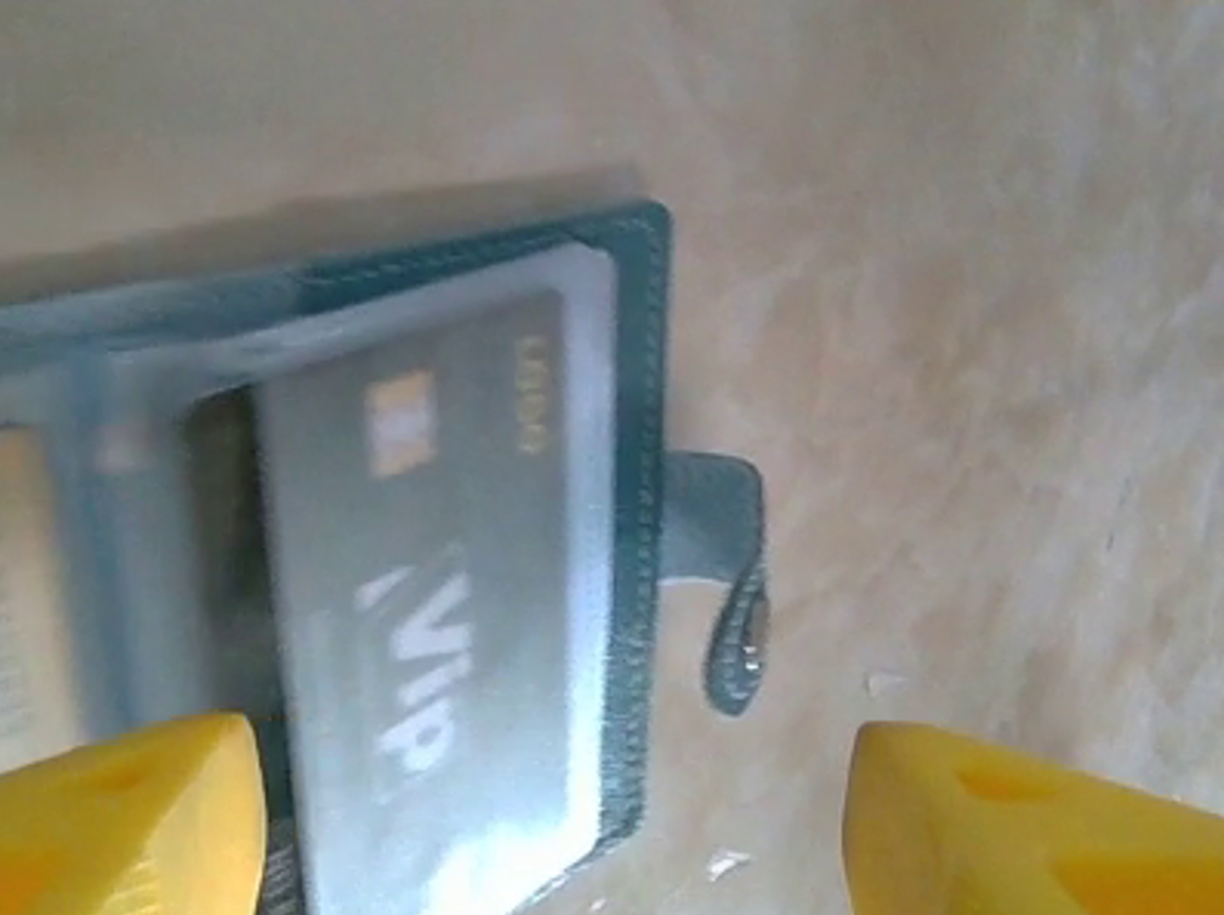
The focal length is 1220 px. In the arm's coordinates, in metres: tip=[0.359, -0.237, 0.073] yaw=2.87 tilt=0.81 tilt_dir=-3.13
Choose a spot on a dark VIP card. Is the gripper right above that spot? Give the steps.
Dark VIP card: at (417, 451)
Going straight down, the gripper lands at: (237, 589)
Gap right in the image ~ 0.022 m
Gap up in the image ~ 0.009 m
Image right, in the arm's axes = (cos(yaw), sin(yaw)) = (cos(2.87), sin(2.87)) = (-0.963, 0.268)
Image up, in the arm's axes = (-sin(yaw), cos(yaw)) = (-0.268, -0.963)
Move = gap right * image right + gap up * image up = 0.022 * (-0.963, 0.268) + 0.009 * (-0.268, -0.963) = (-0.024, -0.003) m
New position = tip + move = (0.359, -0.237) + (-0.024, -0.003) = (0.335, -0.240) m
Distance to move = sqrt((-0.024)**2 + (-0.003)**2) = 0.024 m
Lined up (within 0.02 m)? 0.024 >= 0.02, so no
